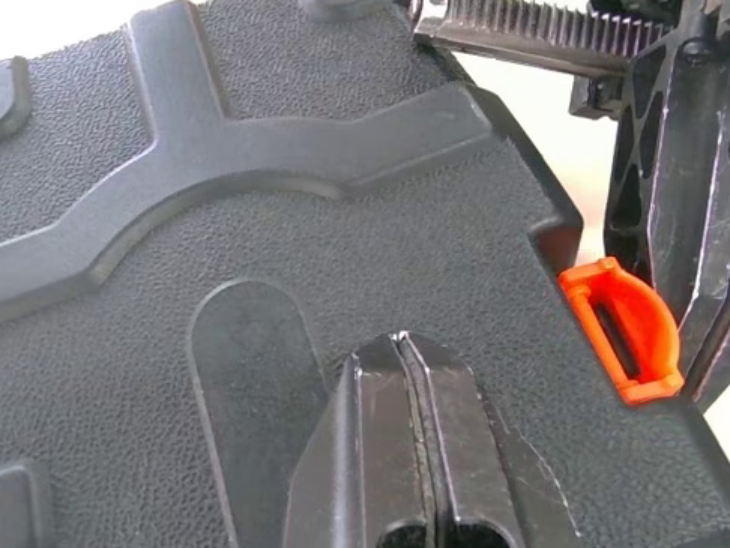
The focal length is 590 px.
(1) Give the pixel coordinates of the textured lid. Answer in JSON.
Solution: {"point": [171, 263]}
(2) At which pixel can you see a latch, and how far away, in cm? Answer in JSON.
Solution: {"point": [622, 331], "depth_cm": 11}
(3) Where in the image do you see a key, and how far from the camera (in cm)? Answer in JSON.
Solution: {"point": null, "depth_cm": null}
